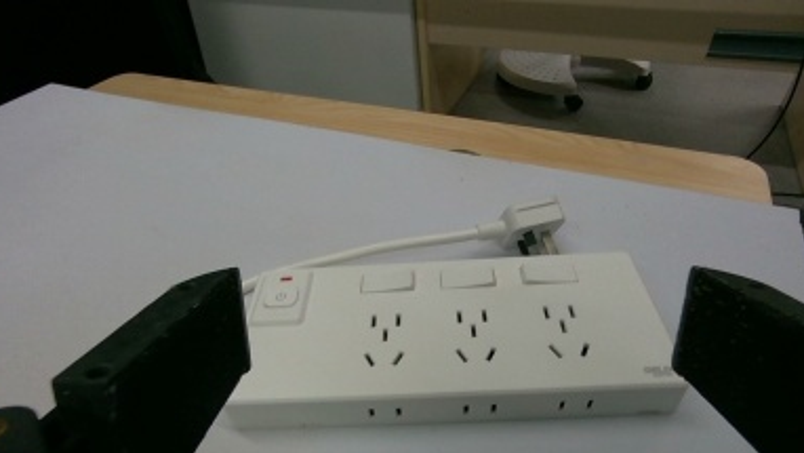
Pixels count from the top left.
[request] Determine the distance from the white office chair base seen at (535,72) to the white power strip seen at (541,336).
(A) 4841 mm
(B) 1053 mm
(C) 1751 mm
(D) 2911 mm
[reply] C
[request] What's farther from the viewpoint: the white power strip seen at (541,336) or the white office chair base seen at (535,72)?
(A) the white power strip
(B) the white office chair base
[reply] B
